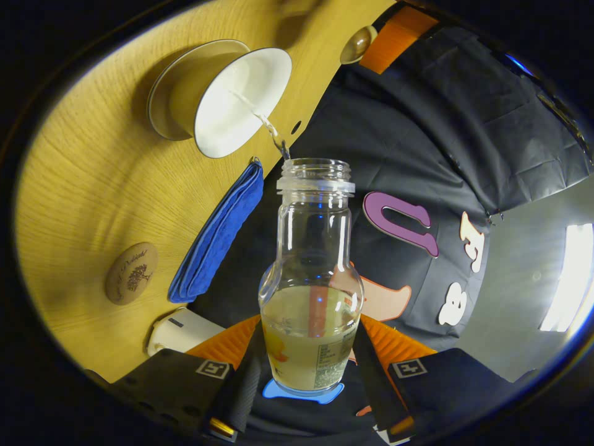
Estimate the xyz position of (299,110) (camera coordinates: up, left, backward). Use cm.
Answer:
(35.5, -0.1, -46.9)

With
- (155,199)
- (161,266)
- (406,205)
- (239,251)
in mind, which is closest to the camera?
(155,199)

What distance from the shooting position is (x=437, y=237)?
679mm

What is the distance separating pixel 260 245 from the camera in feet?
1.880

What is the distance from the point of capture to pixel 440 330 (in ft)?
1.922

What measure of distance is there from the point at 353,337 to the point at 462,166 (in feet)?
3.671

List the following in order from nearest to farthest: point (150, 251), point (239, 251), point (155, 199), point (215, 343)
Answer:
point (215, 343)
point (155, 199)
point (150, 251)
point (239, 251)

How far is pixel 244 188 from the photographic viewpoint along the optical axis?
1.293 feet

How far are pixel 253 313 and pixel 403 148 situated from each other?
3.079 ft

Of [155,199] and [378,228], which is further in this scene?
[378,228]

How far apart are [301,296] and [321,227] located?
40 mm

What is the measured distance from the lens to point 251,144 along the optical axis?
1.130ft

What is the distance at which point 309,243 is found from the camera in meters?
0.096

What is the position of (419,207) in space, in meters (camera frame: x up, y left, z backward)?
(0.078, -0.506, -0.701)

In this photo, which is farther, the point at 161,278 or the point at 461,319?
the point at 461,319

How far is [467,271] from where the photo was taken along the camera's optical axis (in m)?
0.684

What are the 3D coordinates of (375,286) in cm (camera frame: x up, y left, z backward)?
(-23.9, -25.8, -58.7)

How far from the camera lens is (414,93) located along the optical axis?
1.637 feet

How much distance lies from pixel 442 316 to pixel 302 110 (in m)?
1.057

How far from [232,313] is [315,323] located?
0.506 meters

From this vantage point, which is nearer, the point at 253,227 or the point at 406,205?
the point at 253,227

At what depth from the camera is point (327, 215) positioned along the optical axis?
93 mm

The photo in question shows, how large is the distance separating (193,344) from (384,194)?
76.9 cm
